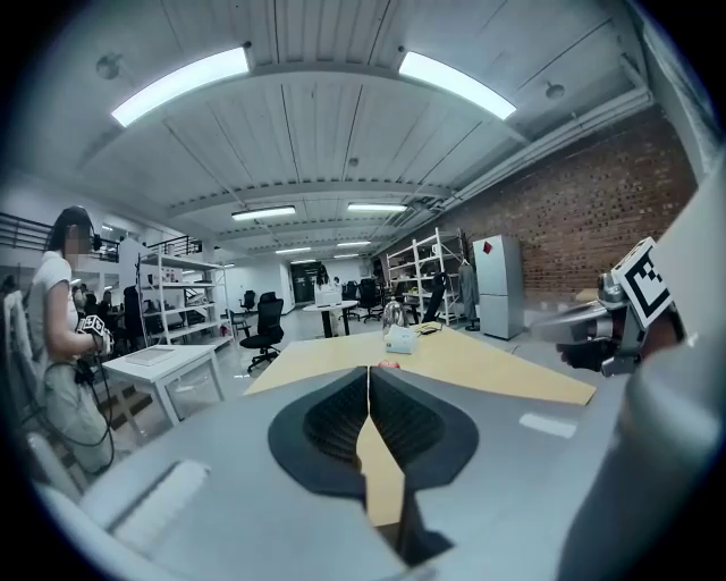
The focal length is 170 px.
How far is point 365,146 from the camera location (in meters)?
1.940

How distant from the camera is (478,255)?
240.0 cm

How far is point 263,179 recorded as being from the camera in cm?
221.9

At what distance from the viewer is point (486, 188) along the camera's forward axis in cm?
246.5

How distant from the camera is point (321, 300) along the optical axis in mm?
2821

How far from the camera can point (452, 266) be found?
3702 mm

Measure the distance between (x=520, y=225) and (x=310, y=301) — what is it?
5.664m

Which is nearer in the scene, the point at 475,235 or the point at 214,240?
the point at 475,235

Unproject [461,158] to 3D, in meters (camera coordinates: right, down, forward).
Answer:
(1.549, -2.080, 2.194)

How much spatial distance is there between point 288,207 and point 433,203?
3.067m

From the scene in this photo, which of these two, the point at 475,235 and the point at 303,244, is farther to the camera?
the point at 303,244

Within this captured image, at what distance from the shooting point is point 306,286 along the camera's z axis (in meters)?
5.439

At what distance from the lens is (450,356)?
0.626m

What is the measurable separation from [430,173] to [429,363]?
3.246 m

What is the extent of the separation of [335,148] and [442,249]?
2.854 meters

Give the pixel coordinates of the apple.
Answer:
(390, 364)

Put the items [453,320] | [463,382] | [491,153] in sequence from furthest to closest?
[453,320] > [491,153] > [463,382]

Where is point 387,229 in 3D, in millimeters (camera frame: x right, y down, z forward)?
(659, -1729, 5121)
